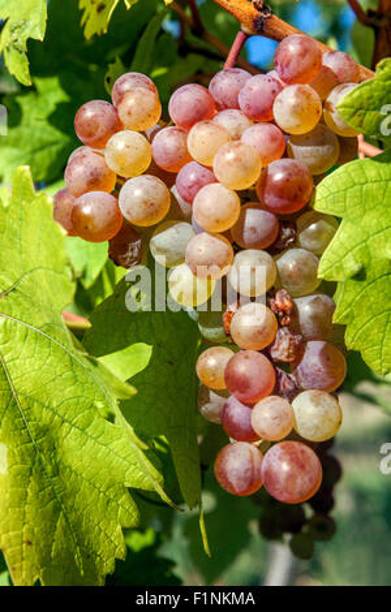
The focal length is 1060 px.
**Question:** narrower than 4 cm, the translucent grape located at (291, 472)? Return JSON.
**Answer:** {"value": true}

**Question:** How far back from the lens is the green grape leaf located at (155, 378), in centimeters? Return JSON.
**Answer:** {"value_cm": 33.9}

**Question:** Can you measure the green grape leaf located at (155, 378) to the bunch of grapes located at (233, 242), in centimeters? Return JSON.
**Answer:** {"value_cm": 5.7}

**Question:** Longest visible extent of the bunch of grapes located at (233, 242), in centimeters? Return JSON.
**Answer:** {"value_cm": 12.2}

